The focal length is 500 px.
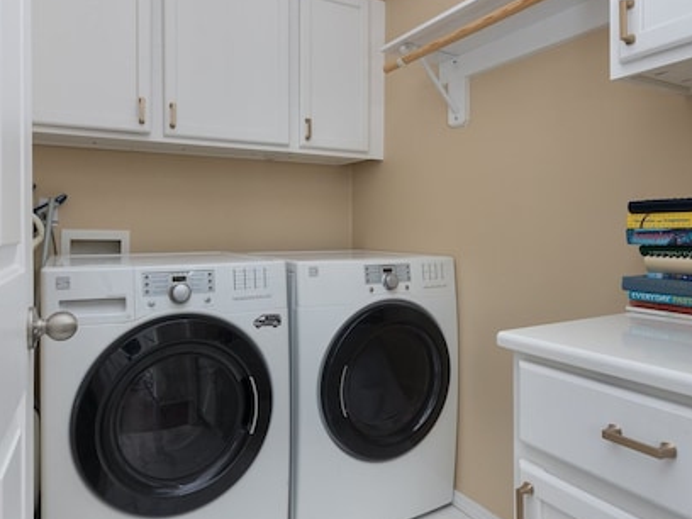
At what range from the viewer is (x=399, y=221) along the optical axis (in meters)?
2.30

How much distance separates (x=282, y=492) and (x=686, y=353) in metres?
1.24

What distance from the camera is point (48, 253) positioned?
69.0 inches

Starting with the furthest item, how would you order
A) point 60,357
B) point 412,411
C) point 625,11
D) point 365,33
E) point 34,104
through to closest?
1. point 365,33
2. point 412,411
3. point 34,104
4. point 60,357
5. point 625,11

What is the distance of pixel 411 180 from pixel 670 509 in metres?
1.63

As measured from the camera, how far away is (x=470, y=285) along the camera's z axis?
1.95 m

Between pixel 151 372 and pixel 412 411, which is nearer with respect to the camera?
pixel 151 372

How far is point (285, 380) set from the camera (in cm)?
162

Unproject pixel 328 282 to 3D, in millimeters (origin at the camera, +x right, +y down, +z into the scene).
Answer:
(-64, 77, 1679)

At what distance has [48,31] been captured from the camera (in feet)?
5.18

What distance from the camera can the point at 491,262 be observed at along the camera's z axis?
187 centimetres

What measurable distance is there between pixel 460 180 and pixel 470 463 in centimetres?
110

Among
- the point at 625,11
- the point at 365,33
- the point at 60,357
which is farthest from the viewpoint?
the point at 365,33

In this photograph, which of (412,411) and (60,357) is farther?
(412,411)

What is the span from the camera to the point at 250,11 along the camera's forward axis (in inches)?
76.9

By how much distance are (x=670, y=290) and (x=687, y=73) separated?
0.48m

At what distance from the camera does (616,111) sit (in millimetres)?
1482

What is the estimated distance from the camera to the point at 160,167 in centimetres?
214

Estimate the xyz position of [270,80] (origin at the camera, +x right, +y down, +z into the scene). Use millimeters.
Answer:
(-313, -734, 2013)

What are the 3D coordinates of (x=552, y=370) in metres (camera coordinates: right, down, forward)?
(0.39, 0.21, 0.96)

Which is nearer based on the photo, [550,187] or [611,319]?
[611,319]

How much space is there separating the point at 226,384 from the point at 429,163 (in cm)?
123

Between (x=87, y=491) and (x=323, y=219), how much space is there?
5.34 ft
